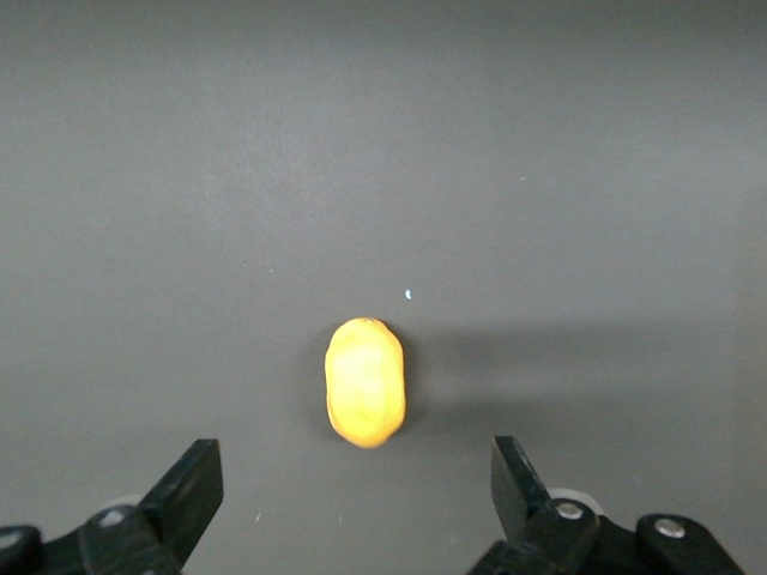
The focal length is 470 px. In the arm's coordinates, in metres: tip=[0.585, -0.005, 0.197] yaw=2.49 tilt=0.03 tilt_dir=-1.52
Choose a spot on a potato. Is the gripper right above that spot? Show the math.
Potato: pixel (366, 381)
Where the gripper would land: (376, 370)
Offset right in the image ≈ -0.008 m
Offset up in the image ≈ -0.008 m
Image right, in the arm's axes = (cos(yaw), sin(yaw)) = (cos(2.49), sin(2.49)) = (-0.795, 0.606)
Image up, in the arm's axes = (-sin(yaw), cos(yaw)) = (-0.606, -0.795)
Move = offset right × image right + offset up × image up = -0.008 × (-0.795, 0.606) + (-0.008) × (-0.606, -0.795) = (0.011, 0.002) m
Goal = tip + move = (0.585, -0.005) + (0.011, 0.002) = (0.596, -0.003) m
Length of the move = √(0.011² + 0.002²) = 0.011 m
Lined up (within 0.02 m)? 0.011 < 0.02, so yes
